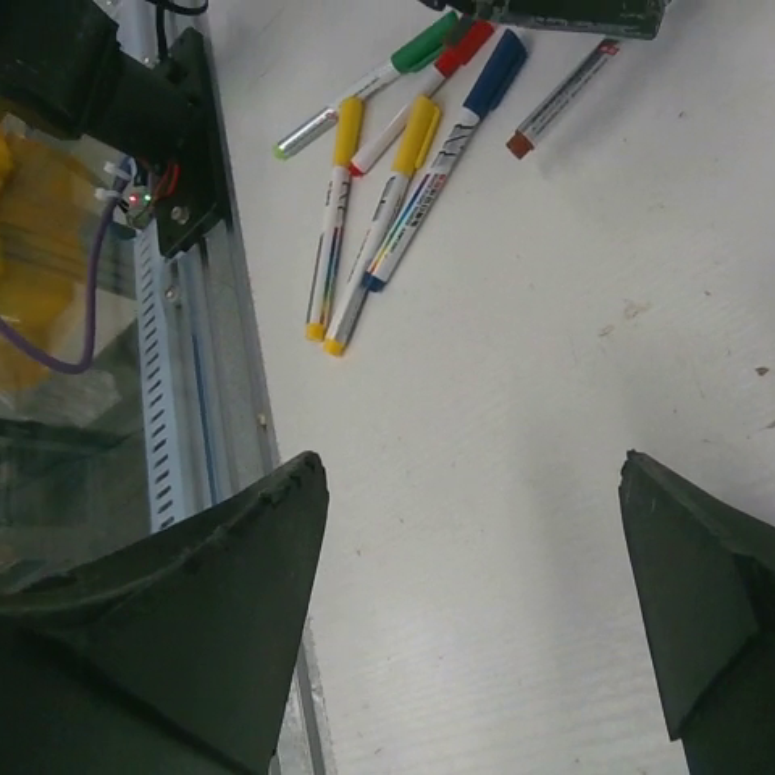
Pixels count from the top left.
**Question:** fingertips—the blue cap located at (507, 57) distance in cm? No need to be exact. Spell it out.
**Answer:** Twenty-three centimetres.

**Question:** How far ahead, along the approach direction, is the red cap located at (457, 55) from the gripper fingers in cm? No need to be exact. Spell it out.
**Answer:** Twenty-five centimetres.

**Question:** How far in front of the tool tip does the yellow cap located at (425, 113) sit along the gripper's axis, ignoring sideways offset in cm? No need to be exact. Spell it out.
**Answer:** Twenty-three centimetres.

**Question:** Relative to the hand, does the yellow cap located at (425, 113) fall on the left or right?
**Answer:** Left.

